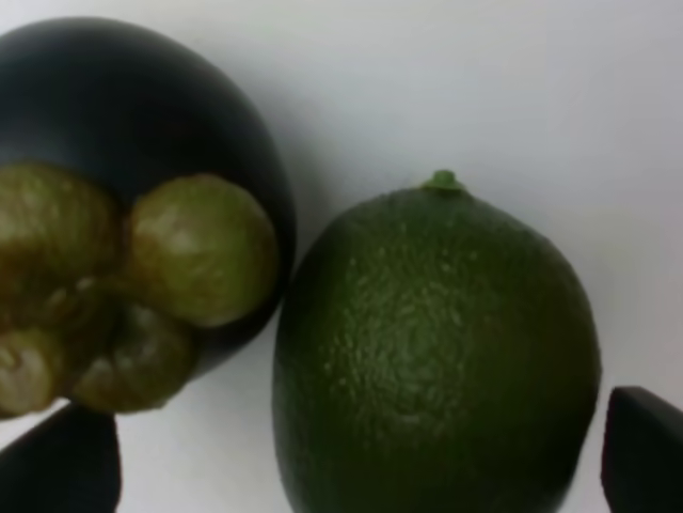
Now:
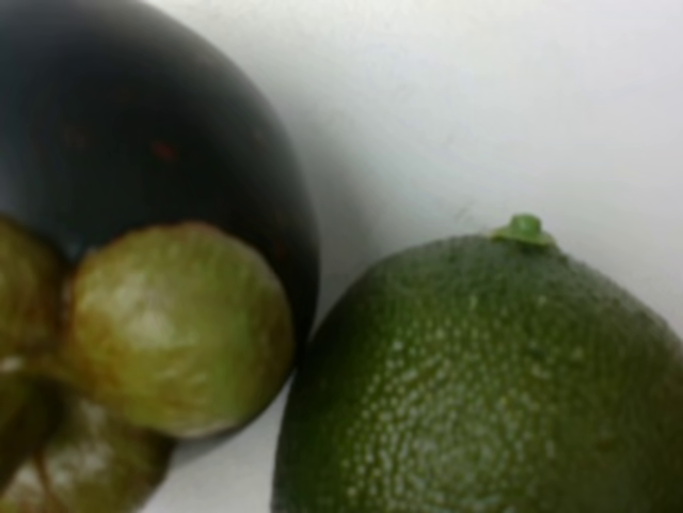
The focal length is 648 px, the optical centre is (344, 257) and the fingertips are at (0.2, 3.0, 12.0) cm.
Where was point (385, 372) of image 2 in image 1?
[345, 281]
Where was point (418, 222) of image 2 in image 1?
[370, 189]
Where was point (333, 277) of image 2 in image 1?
[306, 233]
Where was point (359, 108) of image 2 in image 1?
[321, 99]
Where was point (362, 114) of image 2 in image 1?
[324, 104]
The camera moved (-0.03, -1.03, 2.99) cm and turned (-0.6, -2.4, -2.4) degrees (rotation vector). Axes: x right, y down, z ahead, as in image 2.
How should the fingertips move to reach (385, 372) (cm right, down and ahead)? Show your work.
Match in image 1: (345, 281)
Lens distortion: small
With the camera's turn undone = (345, 281) rotated by (0.6, 2.4, 2.4) degrees = (371, 275)
Disparity in y = 275 − 372 = -97 px
Pixels from centre = 275 − 257 = 18 px
Depth = (focal length × move down − pixels from centre × move ahead) ÷ disparity = (648 × (-1.03) − 18 × 2.99) ÷ (-97) = (-667.44 − 53.82) ÷ (-97) = -721.26 ÷ (-97) = 7.4 cm
Right of the camera = (x − centre x) × depth ÷ focal length = (385 − 344) × 7.4 ÷ 648 = 0.5 cm
Down from the camera = (y − centre y) × depth ÷ focal length = (372 − 257) × 7.4 ÷ 648 = 1.3 cm
Offset = (right, down, depth) − fingertips = (0.5, 1.3, 7.4) − (0.2, 3.0, 12.0) = (0.3, -1.7, -4.6) cm
If I closed now, would that point be between the fingertips? no
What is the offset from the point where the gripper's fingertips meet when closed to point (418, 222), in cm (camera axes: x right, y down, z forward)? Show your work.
Match in image 1: (370, 189)
Lens distortion: small
With the camera's turn undone = (370, 189) rotated by (0.6, 2.4, 2.4) degrees = (400, 184)
Disparity in y = 184 − 222 = -38 px
Pixels from centre = 184 − 257 = -73 px
Depth = (focal length × move down − pixels from centre × move ahead) ÷ disparity = (648 × (-1.03) − (-73) × 2.99) ÷ (-38) = (-667.44 − (-218.27)) ÷ (-38) = -449.17 ÷ (-38) = 11.8 cm
Right of the camera = (x − centre x) × depth ÷ focal length = (418 − 344) × 11.8 ÷ 648 = 1.3 cm
Down from the camera = (y − centre y) × depth ÷ focal length = (222 − 257) × 11.8 ÷ 648 = -0.6 cm
Offset = (right, down, depth) − fingertips = (1.3, -0.6, 11.8) − (0.2, 3.0, 12.0) = (1.1, -3.6, -0.2) cm
If I closed now, would that point be between the fingertips? no
